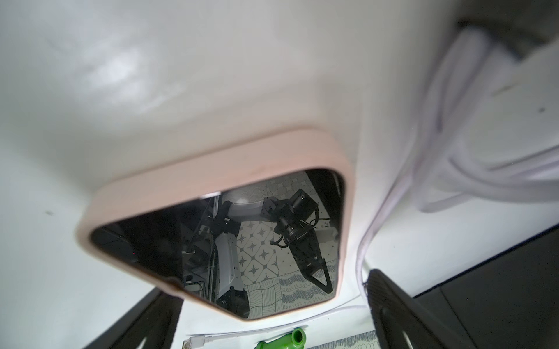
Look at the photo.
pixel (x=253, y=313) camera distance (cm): 12.9
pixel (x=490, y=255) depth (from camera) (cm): 19.5
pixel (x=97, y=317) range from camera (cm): 11.8
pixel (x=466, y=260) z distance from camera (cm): 18.9
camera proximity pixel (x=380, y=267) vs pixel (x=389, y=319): pixel (x=389, y=319)
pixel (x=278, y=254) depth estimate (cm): 8.8
